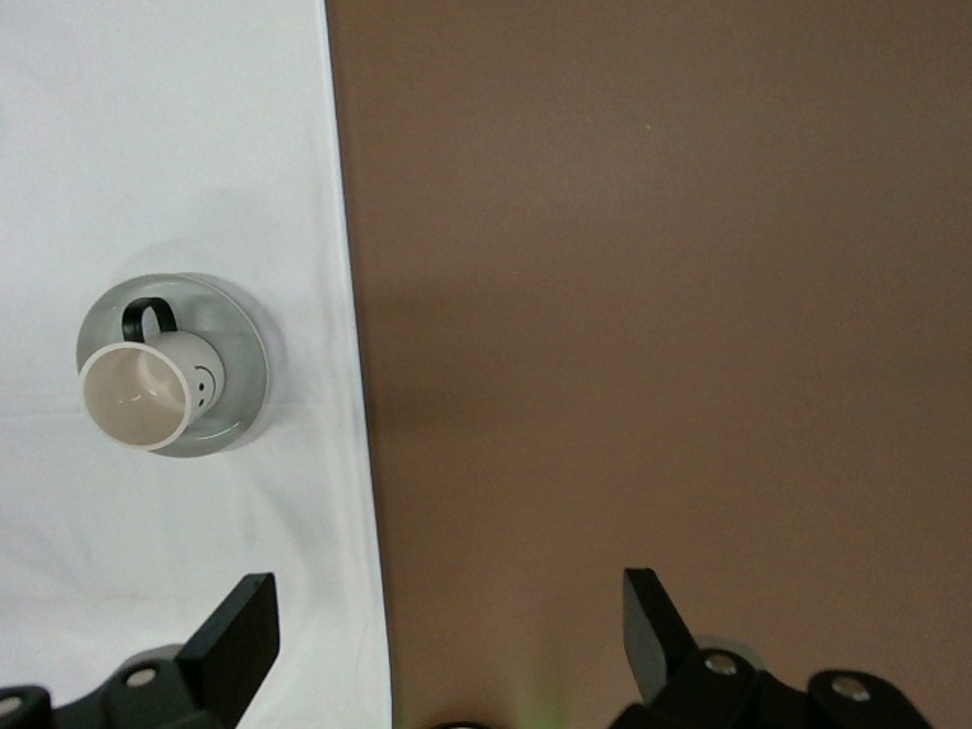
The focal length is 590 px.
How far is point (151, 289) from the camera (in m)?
0.560
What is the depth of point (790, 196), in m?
0.550
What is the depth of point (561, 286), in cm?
56.9
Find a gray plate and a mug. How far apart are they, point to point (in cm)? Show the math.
Gray plate: pixel (207, 312), depth ≈ 56.7 cm
Mug: pixel (146, 391), depth ≈ 58.5 cm
Gap in the image plane ≈ 10.5 cm
Depth gap = 58.5 − 56.7 = 1.8 cm
Total distance = √(gap in the image plane² + depth gap²) = √(10.5² + 1.8²) = 10.7 cm
